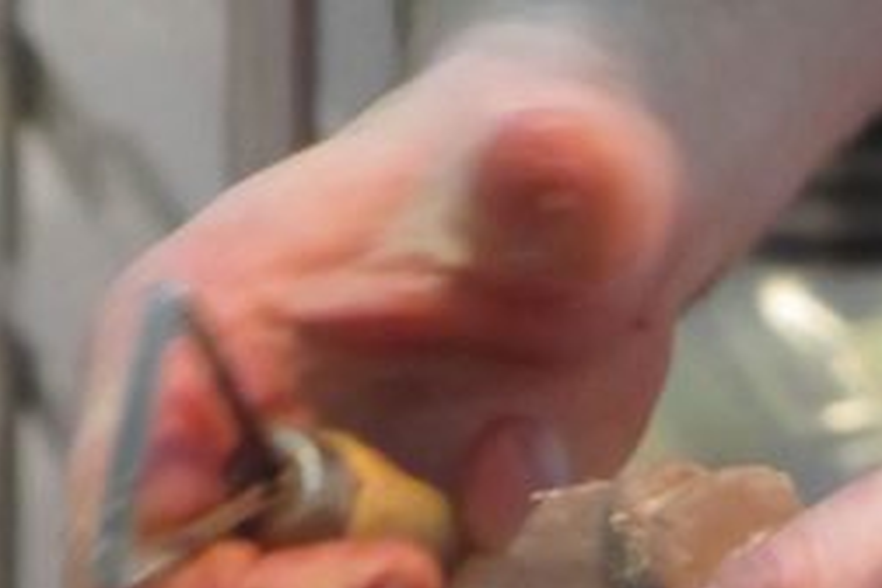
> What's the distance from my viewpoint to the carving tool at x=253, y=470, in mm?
1001 mm
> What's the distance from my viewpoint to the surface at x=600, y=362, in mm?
1082 mm
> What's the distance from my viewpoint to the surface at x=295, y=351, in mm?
1033 mm
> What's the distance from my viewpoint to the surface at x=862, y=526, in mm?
862 mm
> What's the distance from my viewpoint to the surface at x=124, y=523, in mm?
977 mm
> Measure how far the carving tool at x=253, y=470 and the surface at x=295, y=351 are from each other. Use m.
0.039 m
